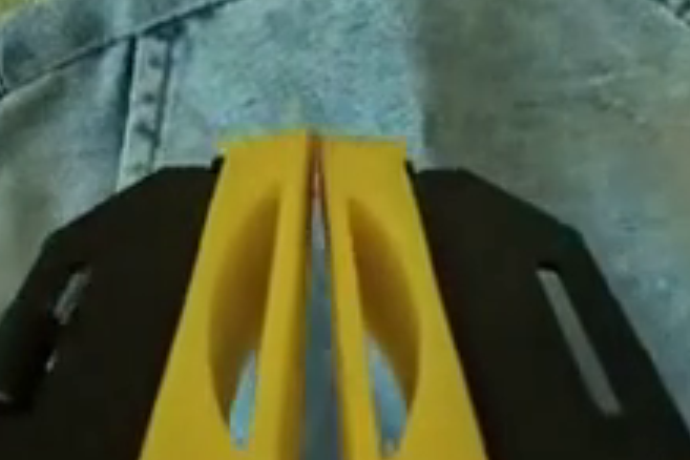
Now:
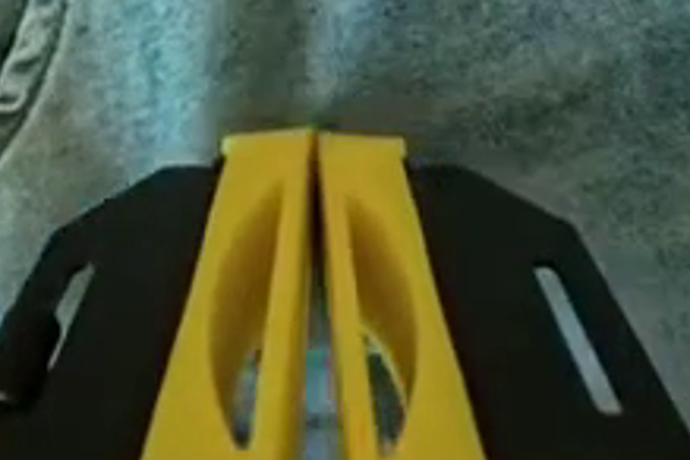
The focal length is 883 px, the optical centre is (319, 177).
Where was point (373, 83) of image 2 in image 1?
hidden
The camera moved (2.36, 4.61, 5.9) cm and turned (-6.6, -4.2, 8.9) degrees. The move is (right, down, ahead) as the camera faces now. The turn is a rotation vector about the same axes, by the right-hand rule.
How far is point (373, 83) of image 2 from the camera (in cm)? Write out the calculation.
Match in image 1: hidden, so can't triangulate
Depth ≈ 18.5 cm
